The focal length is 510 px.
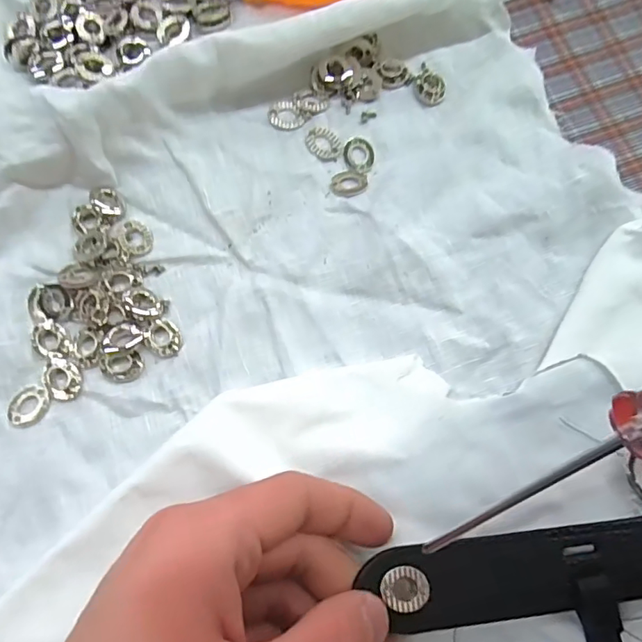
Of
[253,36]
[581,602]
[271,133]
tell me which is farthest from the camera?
[271,133]

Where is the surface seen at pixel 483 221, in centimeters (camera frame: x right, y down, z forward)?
(7.2, -4.4, 22.2)

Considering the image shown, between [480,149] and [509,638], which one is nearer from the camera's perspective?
[509,638]

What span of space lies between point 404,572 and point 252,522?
2.45 inches

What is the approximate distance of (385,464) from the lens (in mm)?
195

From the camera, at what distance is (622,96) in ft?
0.799

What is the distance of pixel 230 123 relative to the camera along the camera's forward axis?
236 millimetres

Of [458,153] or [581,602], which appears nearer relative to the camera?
[581,602]

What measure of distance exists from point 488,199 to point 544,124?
0.050m

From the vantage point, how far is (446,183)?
22.8cm

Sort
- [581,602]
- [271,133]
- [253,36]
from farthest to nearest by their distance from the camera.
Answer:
1. [271,133]
2. [253,36]
3. [581,602]

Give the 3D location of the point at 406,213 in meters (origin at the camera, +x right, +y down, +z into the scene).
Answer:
(0.038, -0.047, 0.223)

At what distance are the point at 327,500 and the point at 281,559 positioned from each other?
0.024 metres

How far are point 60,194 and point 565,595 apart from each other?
25.5cm

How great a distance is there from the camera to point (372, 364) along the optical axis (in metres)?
0.206

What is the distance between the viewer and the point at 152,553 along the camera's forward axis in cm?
13.3

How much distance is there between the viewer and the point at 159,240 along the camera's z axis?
8.78 inches

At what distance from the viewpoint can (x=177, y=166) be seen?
8.98 inches

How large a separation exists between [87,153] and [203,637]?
0.185m

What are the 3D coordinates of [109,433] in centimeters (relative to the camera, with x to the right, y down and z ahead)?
(-8.4, 4.5, 20.2)

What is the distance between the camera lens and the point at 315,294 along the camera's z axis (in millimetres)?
215

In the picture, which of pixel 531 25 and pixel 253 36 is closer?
pixel 253 36

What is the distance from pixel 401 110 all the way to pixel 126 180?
0.132 metres
